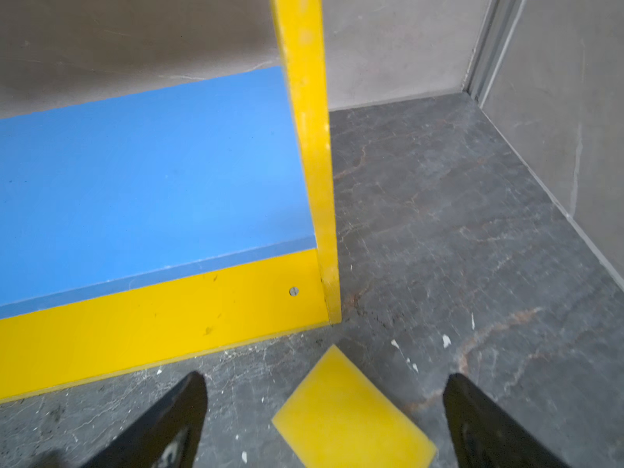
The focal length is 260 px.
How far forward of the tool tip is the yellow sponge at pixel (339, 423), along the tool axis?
Around 5.8 centimeters
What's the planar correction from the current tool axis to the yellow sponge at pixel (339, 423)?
Right: 0.7 centimeters and down: 12.4 centimeters
